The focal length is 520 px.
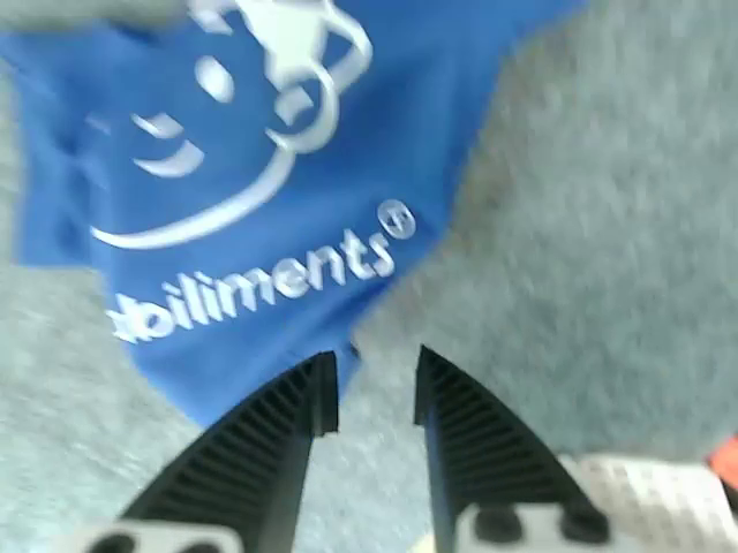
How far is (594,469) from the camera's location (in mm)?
207

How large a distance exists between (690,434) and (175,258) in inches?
8.90

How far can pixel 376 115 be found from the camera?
0.20 metres

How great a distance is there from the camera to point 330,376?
126 mm

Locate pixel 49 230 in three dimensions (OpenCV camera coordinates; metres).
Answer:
(-0.139, -0.021, 0.229)

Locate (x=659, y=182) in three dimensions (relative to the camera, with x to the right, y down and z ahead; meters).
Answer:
(0.109, -0.036, 0.195)

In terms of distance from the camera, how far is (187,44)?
203 millimetres

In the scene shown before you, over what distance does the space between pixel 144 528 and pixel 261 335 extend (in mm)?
152

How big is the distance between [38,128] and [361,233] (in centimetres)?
14.3

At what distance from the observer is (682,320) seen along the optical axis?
0.20 meters

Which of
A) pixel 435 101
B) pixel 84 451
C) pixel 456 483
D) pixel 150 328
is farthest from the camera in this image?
pixel 84 451

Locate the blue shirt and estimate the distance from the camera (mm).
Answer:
(231, 196), 213 mm

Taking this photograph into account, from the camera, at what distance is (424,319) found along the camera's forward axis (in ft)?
0.72

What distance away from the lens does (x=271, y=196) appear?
0.21 meters

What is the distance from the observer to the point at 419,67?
19.5 cm

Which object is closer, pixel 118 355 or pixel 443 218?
pixel 443 218

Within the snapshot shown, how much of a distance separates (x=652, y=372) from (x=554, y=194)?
8.4 centimetres

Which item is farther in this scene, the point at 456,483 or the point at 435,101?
the point at 435,101
